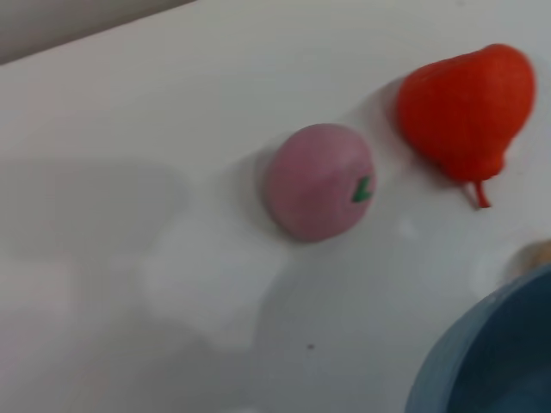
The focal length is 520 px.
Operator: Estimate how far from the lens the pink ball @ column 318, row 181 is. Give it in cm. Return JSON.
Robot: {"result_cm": 27.0}
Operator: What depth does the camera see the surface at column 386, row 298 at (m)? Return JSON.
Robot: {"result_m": 0.306}
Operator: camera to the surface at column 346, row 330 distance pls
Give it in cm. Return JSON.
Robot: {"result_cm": 29.2}
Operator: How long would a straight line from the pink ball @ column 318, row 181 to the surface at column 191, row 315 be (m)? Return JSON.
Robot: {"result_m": 0.096}
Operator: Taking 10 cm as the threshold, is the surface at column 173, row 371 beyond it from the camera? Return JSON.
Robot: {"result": true}
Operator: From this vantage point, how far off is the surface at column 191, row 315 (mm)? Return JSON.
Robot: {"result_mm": 272}
